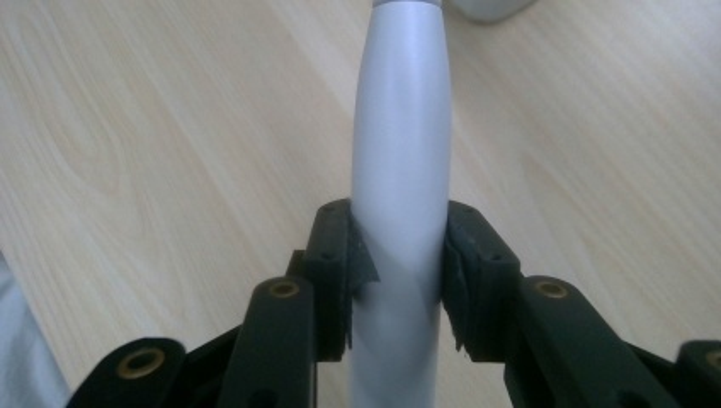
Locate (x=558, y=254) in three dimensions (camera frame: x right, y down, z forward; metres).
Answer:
(0.104, 0.026, 0.193)

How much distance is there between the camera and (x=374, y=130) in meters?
0.09

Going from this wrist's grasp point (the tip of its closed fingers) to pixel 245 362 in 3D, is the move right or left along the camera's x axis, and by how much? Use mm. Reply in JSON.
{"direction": "left", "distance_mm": 25}

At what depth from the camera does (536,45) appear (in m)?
0.21

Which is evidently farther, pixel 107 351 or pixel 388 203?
pixel 107 351

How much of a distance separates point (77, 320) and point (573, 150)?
0.28 meters

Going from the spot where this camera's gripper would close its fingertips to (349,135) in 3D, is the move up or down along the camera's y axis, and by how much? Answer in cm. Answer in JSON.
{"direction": "up", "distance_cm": 4.4}

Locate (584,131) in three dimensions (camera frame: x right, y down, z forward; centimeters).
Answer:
(12.5, -4.0, 20.5)

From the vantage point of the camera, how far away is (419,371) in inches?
3.64

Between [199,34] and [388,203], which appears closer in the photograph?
[388,203]

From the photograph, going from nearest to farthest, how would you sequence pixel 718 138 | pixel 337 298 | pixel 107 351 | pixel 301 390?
pixel 301 390, pixel 337 298, pixel 107 351, pixel 718 138

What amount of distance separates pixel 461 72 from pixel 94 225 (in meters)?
0.22

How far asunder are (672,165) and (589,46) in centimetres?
8.2

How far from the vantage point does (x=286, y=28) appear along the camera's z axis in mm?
217

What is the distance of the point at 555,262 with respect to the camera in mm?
192

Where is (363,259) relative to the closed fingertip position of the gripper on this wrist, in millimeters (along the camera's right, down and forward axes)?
(-8, 6, -27)

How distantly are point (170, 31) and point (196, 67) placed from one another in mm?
29

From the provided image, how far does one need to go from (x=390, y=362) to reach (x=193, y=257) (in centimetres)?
13.9

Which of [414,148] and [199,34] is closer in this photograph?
[414,148]

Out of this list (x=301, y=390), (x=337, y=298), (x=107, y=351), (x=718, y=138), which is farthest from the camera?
(x=718, y=138)

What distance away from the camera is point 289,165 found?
0.20 m

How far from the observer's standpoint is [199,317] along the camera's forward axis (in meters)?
0.19

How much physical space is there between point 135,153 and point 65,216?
0.159 ft

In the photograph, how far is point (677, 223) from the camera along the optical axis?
0.20 m

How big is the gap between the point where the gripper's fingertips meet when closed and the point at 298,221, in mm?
93

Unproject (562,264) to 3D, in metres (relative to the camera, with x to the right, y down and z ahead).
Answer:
(0.105, 0.032, 0.192)

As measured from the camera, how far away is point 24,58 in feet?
0.70
